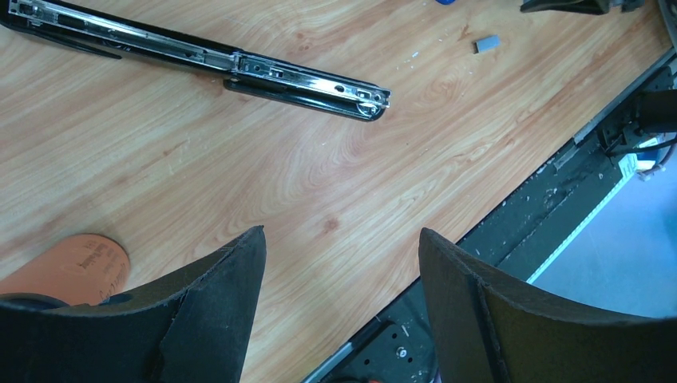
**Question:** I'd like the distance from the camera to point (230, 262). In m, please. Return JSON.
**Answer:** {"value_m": 0.101}

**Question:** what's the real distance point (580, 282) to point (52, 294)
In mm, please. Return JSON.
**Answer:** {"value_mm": 618}

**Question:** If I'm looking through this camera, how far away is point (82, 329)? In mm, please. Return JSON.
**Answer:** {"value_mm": 44}

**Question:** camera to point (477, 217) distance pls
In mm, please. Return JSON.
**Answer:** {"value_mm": 421}

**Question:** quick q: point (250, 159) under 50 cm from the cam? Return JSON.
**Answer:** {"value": true}

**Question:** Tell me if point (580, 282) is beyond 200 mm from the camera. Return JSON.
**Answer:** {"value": true}

